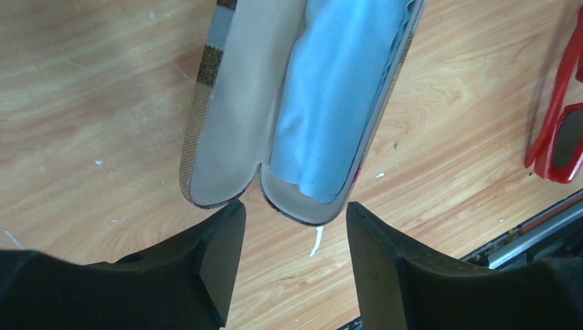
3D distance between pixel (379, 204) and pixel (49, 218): 23 cm
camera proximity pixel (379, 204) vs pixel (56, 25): Pixel (56, 25)
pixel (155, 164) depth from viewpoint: 18 cm
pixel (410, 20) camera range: 15 cm
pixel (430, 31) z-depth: 21 cm
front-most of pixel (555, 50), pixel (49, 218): Pixel (49, 218)
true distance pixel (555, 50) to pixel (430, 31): 13 cm
